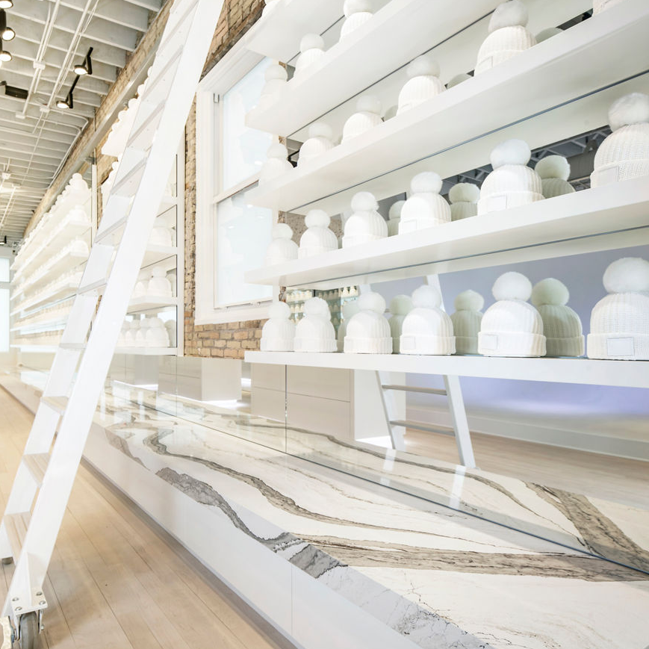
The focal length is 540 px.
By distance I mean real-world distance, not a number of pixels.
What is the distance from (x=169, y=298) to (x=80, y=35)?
3.11m

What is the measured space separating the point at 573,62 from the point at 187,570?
2038mm

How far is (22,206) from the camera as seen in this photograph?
40.3ft

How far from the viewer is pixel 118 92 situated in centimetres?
632

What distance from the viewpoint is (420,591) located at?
1.06 m

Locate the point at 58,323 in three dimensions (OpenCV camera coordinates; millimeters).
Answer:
(-3706, -21, 7485)

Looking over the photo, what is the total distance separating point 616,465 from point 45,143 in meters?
9.63

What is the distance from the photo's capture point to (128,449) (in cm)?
267

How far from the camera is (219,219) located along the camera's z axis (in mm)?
4148

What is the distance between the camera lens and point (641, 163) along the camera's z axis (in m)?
1.08

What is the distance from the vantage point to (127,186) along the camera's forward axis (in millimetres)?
2105

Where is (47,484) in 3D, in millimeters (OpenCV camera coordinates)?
(-857, 494, 1657)

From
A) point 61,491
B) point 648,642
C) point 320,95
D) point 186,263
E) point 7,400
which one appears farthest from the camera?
point 7,400

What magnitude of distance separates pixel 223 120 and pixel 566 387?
12.2 feet

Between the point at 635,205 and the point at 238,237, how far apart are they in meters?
3.11

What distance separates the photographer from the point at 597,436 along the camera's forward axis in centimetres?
121

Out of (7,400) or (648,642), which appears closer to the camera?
(648,642)

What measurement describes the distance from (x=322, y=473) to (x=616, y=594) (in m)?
1.10

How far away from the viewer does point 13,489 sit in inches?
81.1

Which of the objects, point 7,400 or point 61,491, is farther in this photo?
point 7,400

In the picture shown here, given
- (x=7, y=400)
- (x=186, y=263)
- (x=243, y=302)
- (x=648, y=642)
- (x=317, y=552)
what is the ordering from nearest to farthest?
(x=648, y=642) < (x=317, y=552) < (x=243, y=302) < (x=186, y=263) < (x=7, y=400)

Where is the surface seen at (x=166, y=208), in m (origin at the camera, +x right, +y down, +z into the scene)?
(-1.38, -1.01, 4.70)
